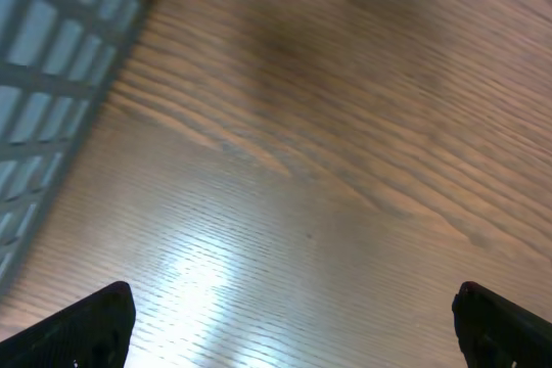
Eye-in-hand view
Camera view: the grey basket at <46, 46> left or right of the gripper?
Left.
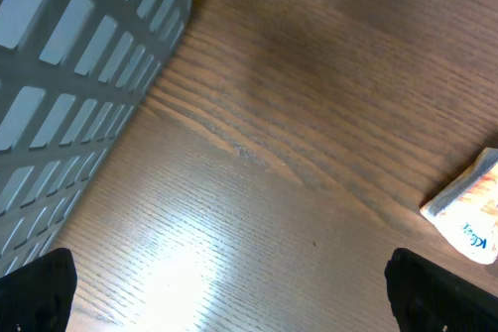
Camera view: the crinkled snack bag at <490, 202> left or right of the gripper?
Right.
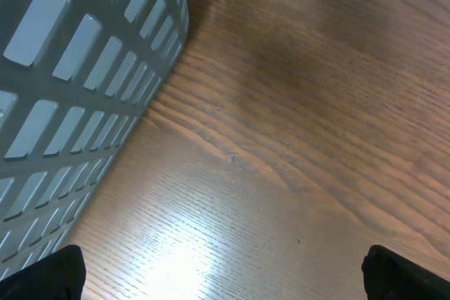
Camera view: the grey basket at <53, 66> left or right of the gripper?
Left.
